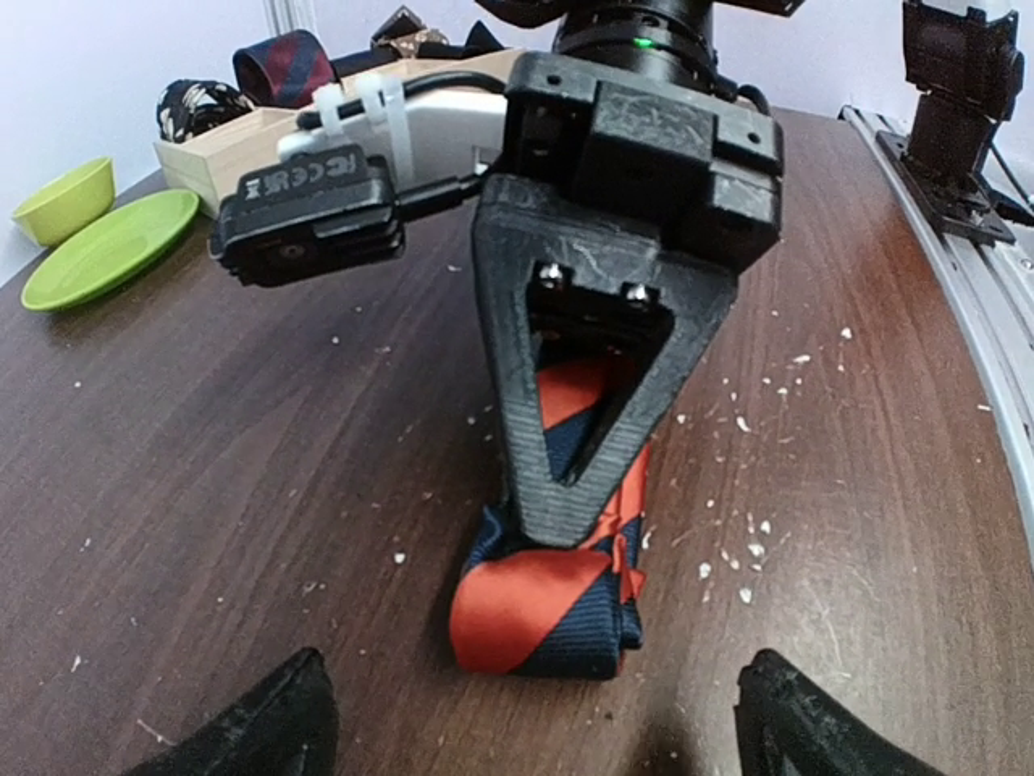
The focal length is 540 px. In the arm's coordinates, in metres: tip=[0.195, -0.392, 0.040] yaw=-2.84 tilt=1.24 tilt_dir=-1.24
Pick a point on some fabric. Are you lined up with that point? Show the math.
Fabric: at (537, 610)
Spot straight below the gripper: (544, 720)
Offset right in the image ≈ 0.000 m
Offset up in the image ≈ 0.019 m
Image right, in the arm's axes = (cos(yaw), sin(yaw)) = (cos(-2.84), sin(-2.84)) = (-0.955, -0.297)
Image up, in the arm's axes = (-sin(yaw), cos(yaw)) = (0.297, -0.955)
Move = offset right · image right + offset up · image up = 0.000 · (-0.955, -0.297) + 0.019 · (0.297, -0.955) = (0.006, -0.018) m
Goal = tip + move = (0.195, -0.392) + (0.006, -0.018) = (0.201, -0.410) m
Distance to move = √(0.006² + (-0.018)²) = 0.019 m
Lined up (within 0.02 m)? 0.019 < 0.02, so yes
